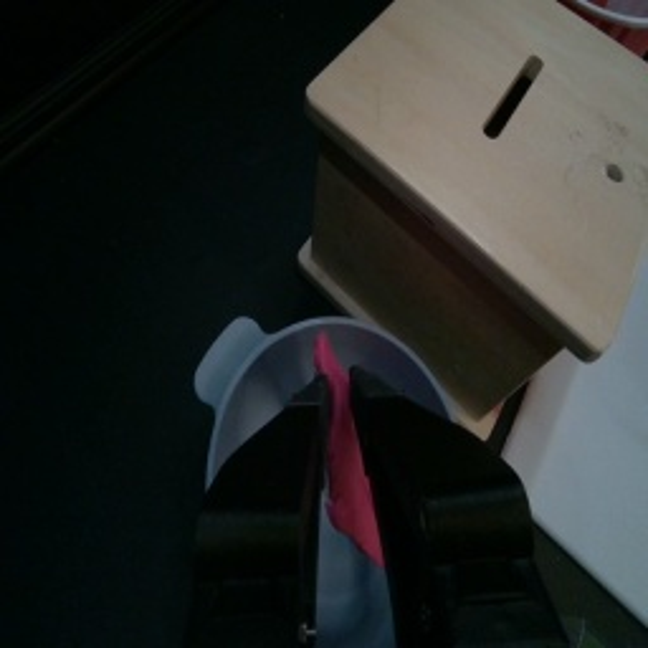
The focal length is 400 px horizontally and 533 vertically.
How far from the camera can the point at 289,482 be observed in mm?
79

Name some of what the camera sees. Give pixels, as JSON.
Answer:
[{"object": "blue-grey bowl", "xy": [267, 383]}]

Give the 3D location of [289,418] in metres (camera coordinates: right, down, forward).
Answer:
(-0.009, 0.018, 0.104)

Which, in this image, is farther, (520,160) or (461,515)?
(520,160)

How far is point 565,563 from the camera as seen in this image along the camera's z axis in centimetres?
27.7

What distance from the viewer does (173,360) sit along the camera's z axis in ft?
1.04

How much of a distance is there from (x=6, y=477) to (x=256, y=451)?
0.29 metres

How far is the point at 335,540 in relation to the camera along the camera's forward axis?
26.5 centimetres

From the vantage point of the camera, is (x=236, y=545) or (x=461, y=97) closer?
(x=236, y=545)

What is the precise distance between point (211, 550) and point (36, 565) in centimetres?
27.2

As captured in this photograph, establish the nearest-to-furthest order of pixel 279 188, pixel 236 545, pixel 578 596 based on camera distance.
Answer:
pixel 236 545, pixel 578 596, pixel 279 188

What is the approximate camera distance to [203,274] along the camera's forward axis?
0.34 m

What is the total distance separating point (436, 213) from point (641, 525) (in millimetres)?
245

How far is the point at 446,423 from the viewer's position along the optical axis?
3.75 inches

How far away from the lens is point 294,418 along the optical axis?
104mm

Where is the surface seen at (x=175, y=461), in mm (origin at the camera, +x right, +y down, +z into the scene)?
(-109, 76, 291)

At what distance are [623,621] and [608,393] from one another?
0.404ft

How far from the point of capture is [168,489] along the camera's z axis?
11.20 inches
